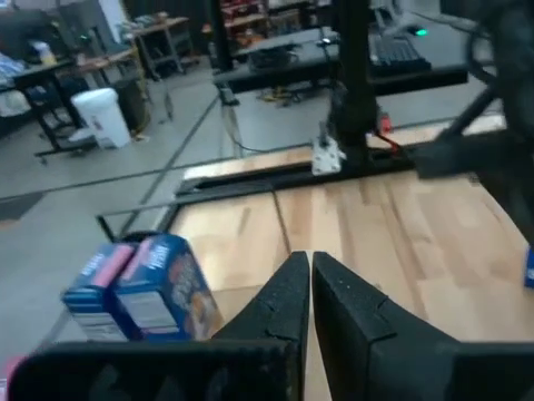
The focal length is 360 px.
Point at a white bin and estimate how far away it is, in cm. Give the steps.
Position in the image: (94, 101)
Edges: (92, 90), (109, 147)
Size in the image = √((109 − 92)² + (147 − 90)²) = 59 px
Real size ≈ 62.9 cm
Depth = focal length × real size / size in the image = 360 × 62.9 / 59 = 383.8 cm
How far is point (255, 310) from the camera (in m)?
0.069
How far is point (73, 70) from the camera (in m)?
4.074
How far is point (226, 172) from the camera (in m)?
0.827
